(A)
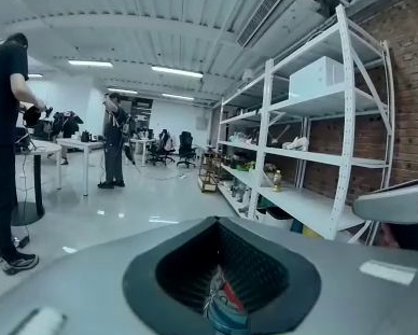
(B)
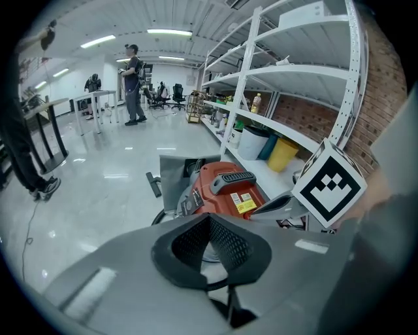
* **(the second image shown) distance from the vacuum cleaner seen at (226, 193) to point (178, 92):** 5.20 metres
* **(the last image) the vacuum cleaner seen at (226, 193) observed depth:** 0.24 metres
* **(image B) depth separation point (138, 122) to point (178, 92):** 1.95 metres
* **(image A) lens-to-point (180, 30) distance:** 1.99 metres
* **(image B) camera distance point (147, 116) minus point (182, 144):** 1.08 metres
